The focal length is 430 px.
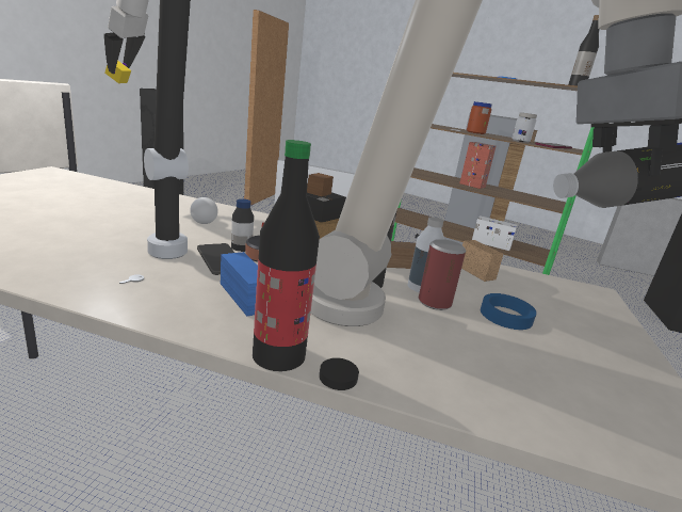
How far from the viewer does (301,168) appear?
0.508m

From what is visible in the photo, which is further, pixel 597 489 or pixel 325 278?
pixel 325 278

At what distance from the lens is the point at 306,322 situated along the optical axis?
0.580 m

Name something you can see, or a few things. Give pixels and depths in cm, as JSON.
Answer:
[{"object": "cap", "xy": [339, 373], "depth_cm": 57.7}, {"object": "bottle", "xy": [623, 178], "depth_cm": 50.9}, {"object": "ball", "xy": [204, 210], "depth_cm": 104.7}, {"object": "box", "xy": [482, 260], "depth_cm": 97.6}]

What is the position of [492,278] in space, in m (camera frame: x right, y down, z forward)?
(0.348, 0.053, 0.986)

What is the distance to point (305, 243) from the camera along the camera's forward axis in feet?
1.719

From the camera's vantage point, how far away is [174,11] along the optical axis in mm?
680

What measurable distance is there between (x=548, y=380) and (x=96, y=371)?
1.384 metres

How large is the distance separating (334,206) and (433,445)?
824mm

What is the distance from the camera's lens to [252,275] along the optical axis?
71.3cm

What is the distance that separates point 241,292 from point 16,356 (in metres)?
1.213

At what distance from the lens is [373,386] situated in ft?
1.909

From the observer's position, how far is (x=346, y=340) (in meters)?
0.677

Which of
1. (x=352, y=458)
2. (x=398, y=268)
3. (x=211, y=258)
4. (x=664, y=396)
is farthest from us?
(x=352, y=458)

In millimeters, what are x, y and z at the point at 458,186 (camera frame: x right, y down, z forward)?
(497, -294, 1815)

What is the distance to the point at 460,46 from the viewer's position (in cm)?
57.6

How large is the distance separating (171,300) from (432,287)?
462 millimetres

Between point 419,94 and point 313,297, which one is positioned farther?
point 313,297
